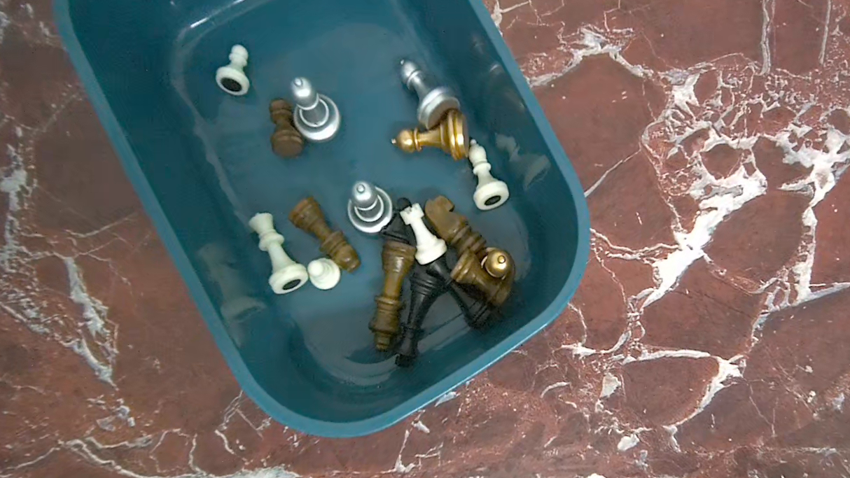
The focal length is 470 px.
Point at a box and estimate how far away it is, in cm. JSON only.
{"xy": [125, 36], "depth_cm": 22.7}
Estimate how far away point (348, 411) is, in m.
0.211
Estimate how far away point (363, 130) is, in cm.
26.8
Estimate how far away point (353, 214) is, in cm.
25.6
